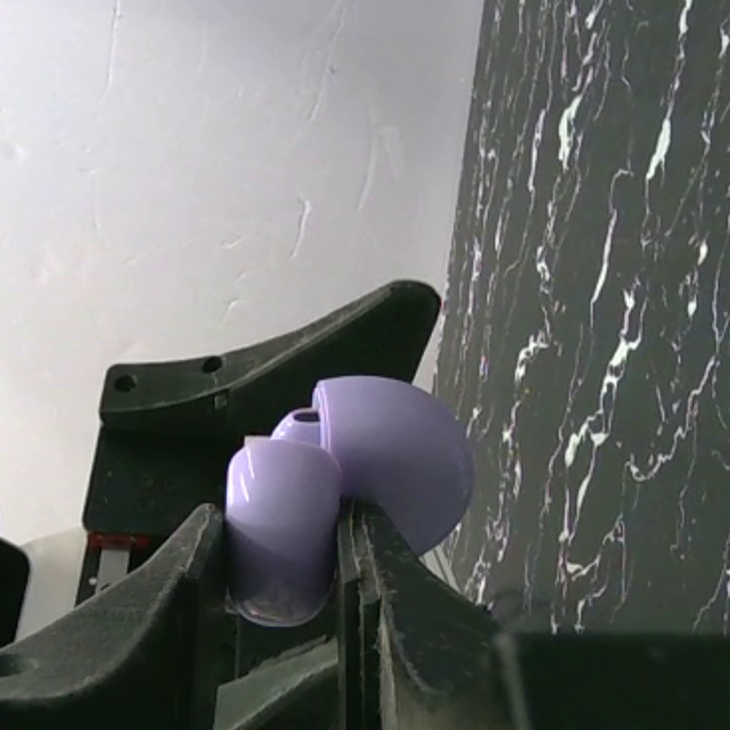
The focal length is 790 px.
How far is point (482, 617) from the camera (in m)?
0.089
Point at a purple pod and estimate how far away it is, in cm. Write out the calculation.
Position in the image: (281, 480)
Opposite edges: (283, 440), (283, 625)
Apparent size = 625 - 440 = 185 px
Real size: about 3.2 cm
Depth = focal length * real size / apparent size = 790 * 3.2 / 185 = 13.7 cm
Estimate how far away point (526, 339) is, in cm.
52.0
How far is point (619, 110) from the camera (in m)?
0.400
